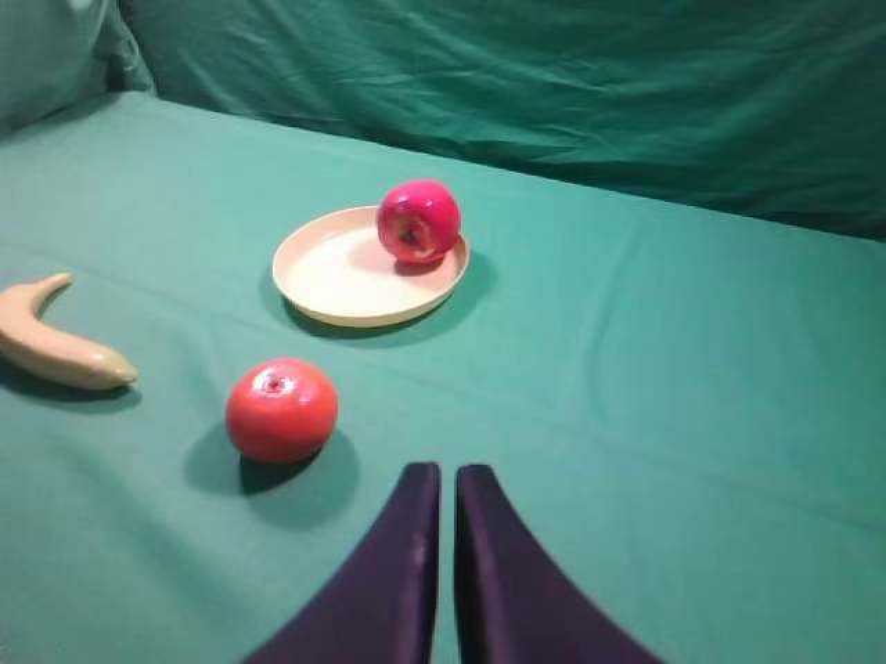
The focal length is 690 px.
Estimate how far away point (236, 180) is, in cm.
83.2
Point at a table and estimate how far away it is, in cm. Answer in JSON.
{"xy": [692, 358], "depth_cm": 56.7}
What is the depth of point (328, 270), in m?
0.671
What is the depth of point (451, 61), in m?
0.817
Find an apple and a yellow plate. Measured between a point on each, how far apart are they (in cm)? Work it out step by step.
Apple: pixel (417, 219), depth ~ 62.2 cm
Yellow plate: pixel (332, 285), depth ~ 65.2 cm
Gap in the image plane ~ 9.9 cm
Depth gap = 65.2 - 62.2 = 3.0 cm
Total distance = sqrt(gap in the image plane**2 + depth gap**2) = sqrt(9.9**2 + 3.0**2) = 10.3 cm
